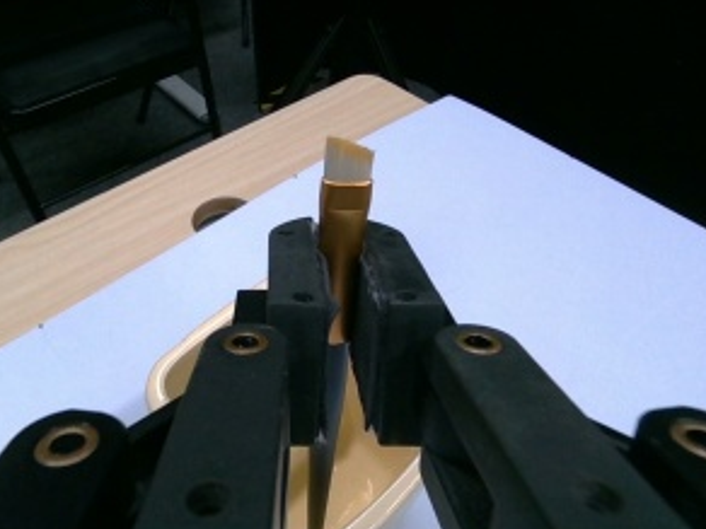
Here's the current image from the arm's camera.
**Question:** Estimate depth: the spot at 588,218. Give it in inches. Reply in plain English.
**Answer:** In camera coordinates, the spot at 588,218 has a depth of 15.7 inches.

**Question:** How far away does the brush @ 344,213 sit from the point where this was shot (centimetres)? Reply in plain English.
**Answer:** From the lens, the brush @ 344,213 is about 10.0 centimetres away.

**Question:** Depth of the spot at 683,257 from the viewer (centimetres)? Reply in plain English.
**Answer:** Relative to the camera, the spot at 683,257 sits at a depth of 38.3 centimetres.

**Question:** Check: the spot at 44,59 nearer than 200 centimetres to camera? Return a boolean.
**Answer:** true

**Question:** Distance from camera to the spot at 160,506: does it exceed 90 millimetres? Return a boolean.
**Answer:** false

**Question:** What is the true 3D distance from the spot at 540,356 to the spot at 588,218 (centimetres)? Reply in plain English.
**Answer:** Taking depth into account, the spot at 540,356 and the spot at 588,218 are 13.4 centimetres apart.

